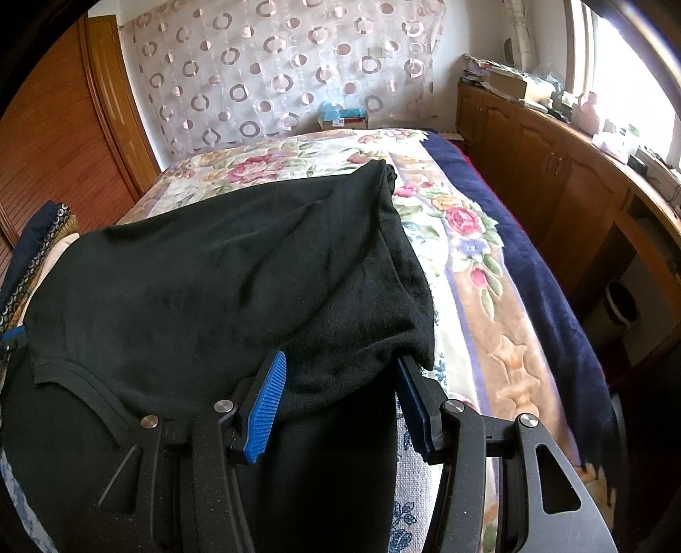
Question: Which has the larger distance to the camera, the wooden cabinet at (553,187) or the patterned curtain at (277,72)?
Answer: The patterned curtain.

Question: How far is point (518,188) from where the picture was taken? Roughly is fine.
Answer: 1.1m.

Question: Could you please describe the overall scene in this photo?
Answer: The view shows an indoor room where two dark grippers with blue pads are positioned over black fabric on a surface covered with a floral cloth. A sheer curtain with a circle pattern hangs at the back, and wooden cabinets with a cluttered top run along the right side near a bright window. Some folded fabrics are stacked at the left edge.

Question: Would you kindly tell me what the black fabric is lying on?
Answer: The black fabric is lying on a floral-patterned cloth.

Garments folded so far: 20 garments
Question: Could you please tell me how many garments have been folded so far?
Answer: 20 garments

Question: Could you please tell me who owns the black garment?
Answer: Sorry, the photo can't tell me that.

